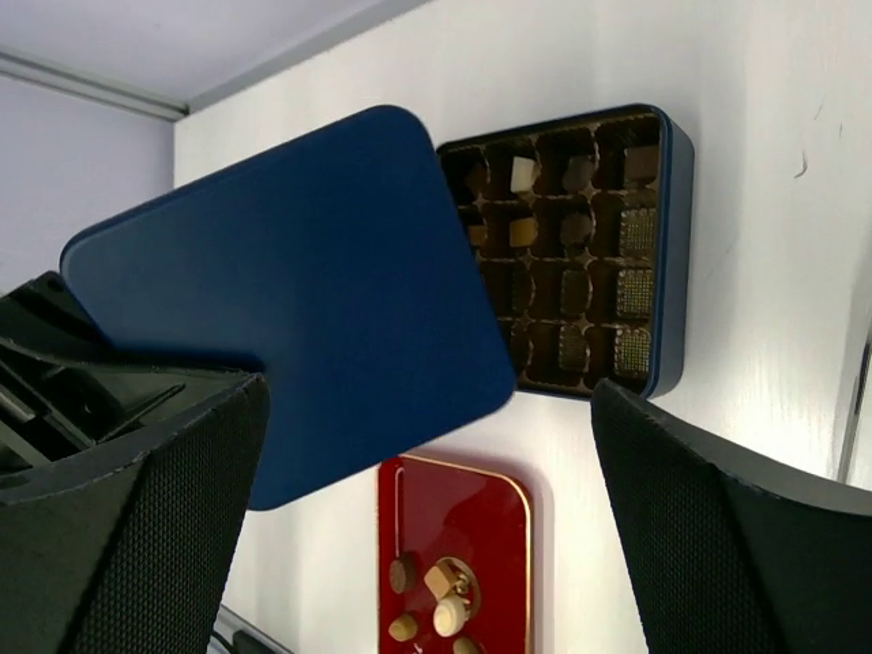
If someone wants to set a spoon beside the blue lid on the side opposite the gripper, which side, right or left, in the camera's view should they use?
left
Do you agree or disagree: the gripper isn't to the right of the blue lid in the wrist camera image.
disagree
